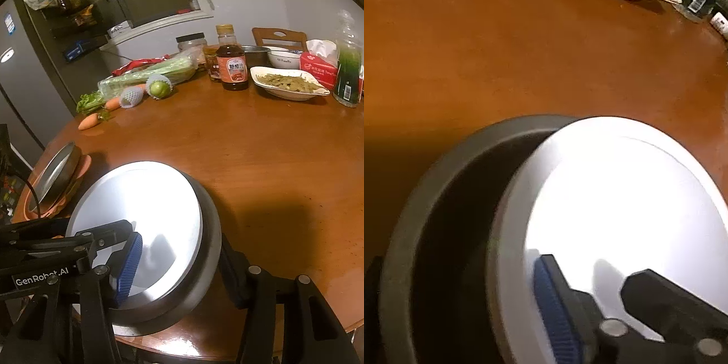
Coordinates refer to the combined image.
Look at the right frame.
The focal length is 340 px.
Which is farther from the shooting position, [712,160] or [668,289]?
[712,160]

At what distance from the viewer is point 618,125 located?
120 millimetres

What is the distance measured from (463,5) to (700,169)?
19.7cm

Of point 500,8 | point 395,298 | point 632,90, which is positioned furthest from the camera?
point 632,90

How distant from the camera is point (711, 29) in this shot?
0.480m

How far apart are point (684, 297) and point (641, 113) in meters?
0.169

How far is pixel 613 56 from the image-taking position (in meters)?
0.270

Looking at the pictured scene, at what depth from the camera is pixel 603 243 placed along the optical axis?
0.143 m

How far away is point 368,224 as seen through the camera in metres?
0.125

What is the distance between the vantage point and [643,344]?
3.02 inches

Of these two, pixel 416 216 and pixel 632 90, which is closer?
pixel 416 216

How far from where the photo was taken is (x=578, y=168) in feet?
0.401

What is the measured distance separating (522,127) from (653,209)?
6.8cm

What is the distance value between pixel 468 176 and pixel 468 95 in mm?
90

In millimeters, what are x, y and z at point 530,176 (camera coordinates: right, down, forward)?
(-4, -1, 94)

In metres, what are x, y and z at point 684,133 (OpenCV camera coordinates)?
(0.118, -0.039, 0.265)

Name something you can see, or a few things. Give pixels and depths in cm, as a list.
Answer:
- dark metal bowl (415, 342): 7.8 cm
- white plate (625, 209): 14.3 cm

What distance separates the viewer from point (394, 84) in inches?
6.37
